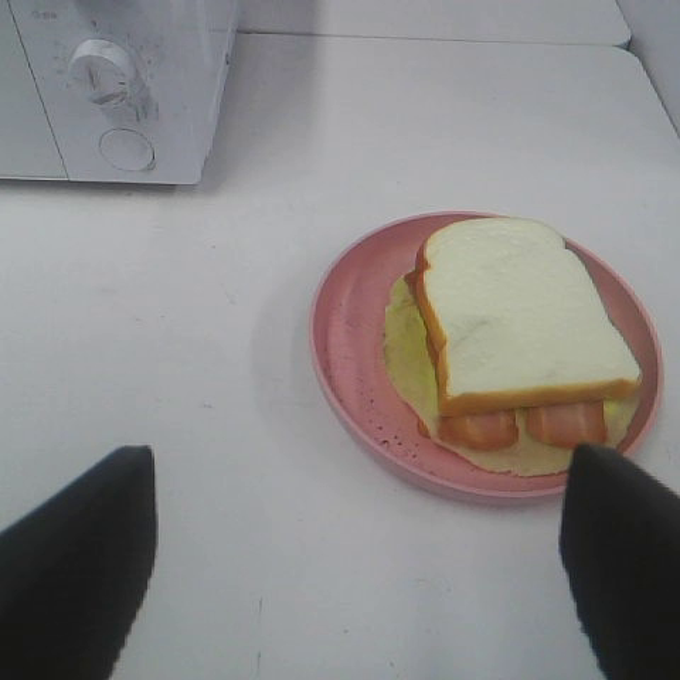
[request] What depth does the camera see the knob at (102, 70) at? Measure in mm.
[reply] 425 mm.
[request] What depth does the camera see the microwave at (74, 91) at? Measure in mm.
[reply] 454 mm.
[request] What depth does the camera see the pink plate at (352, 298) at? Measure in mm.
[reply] 455 mm.
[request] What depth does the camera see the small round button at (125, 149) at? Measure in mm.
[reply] 488 mm.
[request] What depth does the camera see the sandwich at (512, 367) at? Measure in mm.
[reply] 376 mm.
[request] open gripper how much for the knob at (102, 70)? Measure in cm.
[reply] 3.6 cm.
